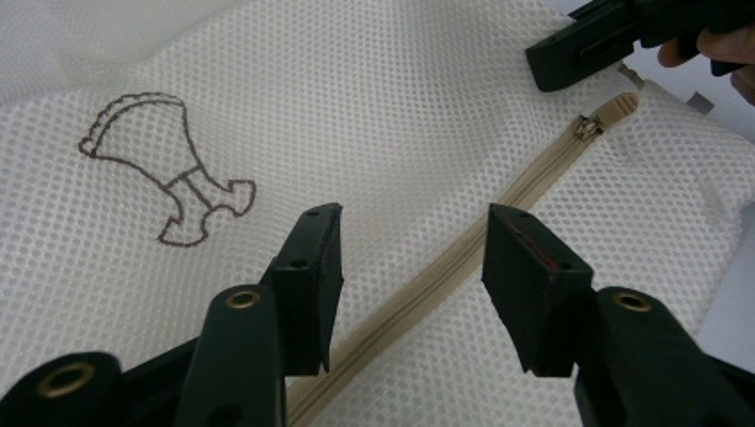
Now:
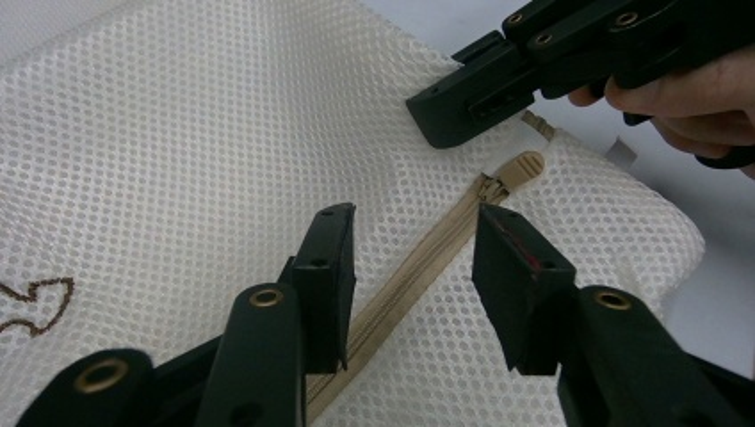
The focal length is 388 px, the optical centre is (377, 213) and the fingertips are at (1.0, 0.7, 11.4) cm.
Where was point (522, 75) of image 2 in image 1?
[627, 26]
